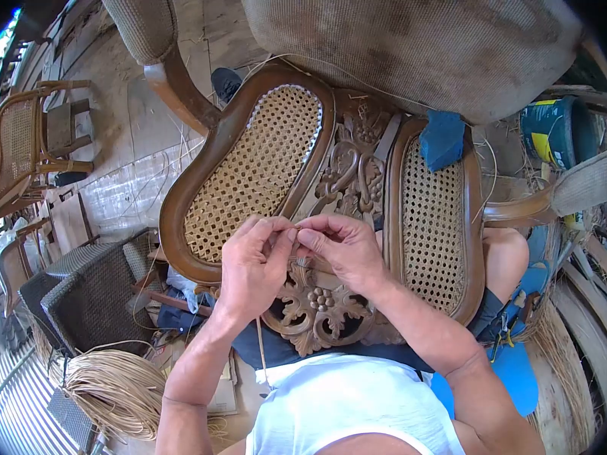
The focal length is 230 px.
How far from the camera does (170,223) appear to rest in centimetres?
32.4

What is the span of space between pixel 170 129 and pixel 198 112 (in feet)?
1.904

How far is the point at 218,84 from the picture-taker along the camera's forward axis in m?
0.606

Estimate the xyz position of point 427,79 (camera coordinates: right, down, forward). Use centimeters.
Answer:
(21.9, -26.3, 30.6)

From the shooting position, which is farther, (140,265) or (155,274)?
(140,265)

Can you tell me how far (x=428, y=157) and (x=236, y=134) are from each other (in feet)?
1.106

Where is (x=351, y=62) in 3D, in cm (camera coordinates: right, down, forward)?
(8.8, -29.8, 33.7)

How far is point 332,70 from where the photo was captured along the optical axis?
0.372 meters

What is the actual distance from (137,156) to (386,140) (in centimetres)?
94.6

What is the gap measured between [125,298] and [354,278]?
2.998 feet

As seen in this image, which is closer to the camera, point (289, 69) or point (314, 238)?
point (314, 238)

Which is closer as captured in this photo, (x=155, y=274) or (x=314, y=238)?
(x=314, y=238)

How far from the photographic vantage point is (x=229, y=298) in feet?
0.813

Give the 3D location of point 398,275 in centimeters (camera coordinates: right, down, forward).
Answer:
(17.3, 8.5, 39.4)

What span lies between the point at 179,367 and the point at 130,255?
0.999 metres

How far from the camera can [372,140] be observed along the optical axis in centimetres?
42.7

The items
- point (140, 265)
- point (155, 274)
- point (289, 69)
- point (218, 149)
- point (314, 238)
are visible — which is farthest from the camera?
point (140, 265)

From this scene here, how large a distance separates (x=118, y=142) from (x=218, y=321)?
39.89 inches

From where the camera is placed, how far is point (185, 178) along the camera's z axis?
1.078 feet

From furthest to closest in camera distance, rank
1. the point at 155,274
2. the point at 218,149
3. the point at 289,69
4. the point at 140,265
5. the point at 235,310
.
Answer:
the point at 140,265 → the point at 155,274 → the point at 289,69 → the point at 218,149 → the point at 235,310

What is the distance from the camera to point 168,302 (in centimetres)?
73.8

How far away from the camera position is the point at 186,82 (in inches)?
9.98

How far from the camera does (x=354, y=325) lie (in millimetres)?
446
